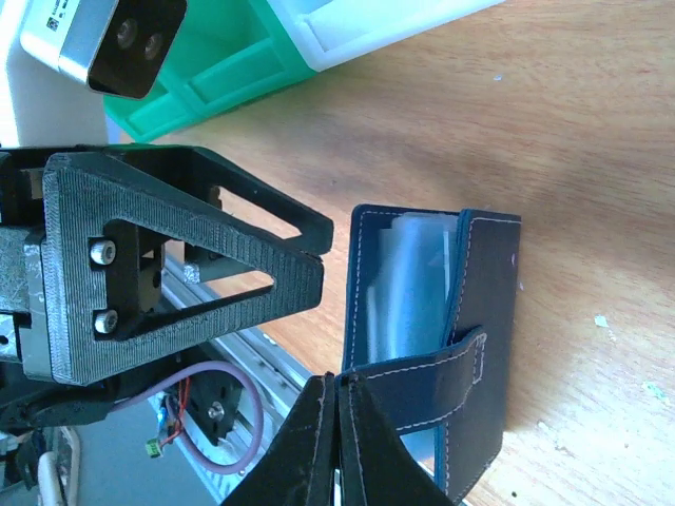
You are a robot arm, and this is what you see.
In terms of distance from the camera, does the spot at x=115, y=415 exceed the spot at x=201, y=176? (yes/no)
Yes.
Camera distance of the spot at x=369, y=140? Answer in metres. A rough figure will do.
0.25 m.
Find which of the spot at x=582, y=127 and the spot at x=220, y=234 lies farther from the camera.
The spot at x=582, y=127.
Estimate how far from the lens the spot at x=458, y=389 is. Answer in metres. A rough figure will do.
0.13 m.
